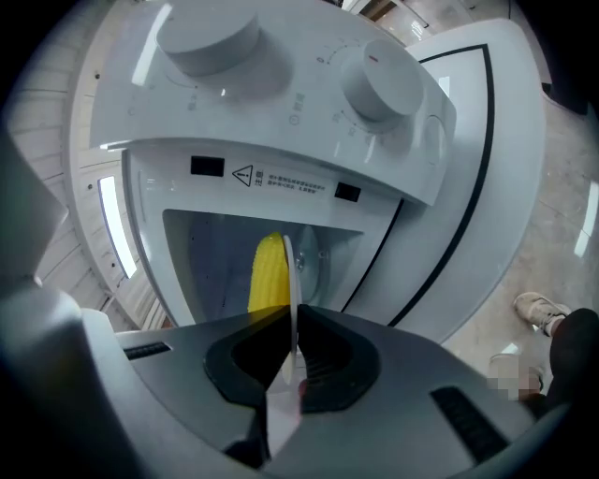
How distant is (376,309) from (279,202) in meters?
0.175

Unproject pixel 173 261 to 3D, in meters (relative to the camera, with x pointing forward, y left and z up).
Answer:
(0.116, 0.129, -0.024)

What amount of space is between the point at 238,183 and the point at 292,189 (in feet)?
0.122

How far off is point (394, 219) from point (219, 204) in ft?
0.574

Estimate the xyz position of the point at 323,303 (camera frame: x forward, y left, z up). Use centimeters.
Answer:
(20.6, -3.7, -10.1)

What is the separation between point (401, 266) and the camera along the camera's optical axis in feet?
0.438

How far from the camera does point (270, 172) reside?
0.086 metres

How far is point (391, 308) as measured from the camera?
141 mm

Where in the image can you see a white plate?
(291,272)

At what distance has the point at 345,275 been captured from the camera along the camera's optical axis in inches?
6.81

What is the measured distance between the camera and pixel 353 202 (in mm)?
112

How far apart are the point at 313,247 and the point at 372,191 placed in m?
0.158

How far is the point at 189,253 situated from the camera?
16.7cm

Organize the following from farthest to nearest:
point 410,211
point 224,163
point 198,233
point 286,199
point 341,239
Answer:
point 198,233 → point 341,239 → point 410,211 → point 286,199 → point 224,163

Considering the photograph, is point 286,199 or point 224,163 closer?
point 224,163

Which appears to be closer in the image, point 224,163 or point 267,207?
point 224,163

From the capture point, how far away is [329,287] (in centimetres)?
19.4

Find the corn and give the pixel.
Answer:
(270, 272)

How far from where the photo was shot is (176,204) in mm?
84
